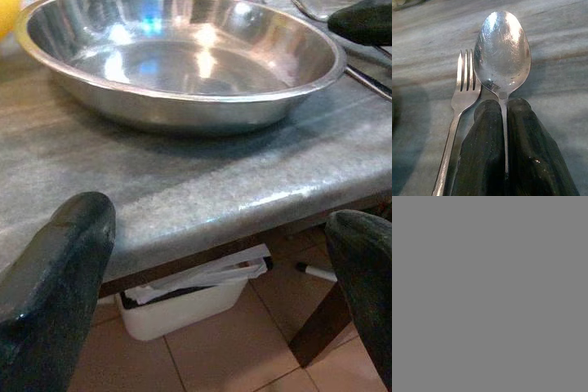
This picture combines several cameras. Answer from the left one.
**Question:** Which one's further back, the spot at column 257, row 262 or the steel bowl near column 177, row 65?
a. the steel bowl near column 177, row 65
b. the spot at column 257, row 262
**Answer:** b

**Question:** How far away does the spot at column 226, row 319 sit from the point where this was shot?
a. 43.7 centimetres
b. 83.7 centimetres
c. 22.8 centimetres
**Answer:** b

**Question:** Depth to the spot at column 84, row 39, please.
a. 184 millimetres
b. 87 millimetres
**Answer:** a

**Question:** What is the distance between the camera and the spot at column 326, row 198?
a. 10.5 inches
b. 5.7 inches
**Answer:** b

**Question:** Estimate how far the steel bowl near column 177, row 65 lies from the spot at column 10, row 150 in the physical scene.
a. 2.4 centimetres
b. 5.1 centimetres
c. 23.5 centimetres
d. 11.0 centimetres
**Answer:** d

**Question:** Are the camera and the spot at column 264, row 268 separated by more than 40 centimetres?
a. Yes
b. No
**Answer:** a

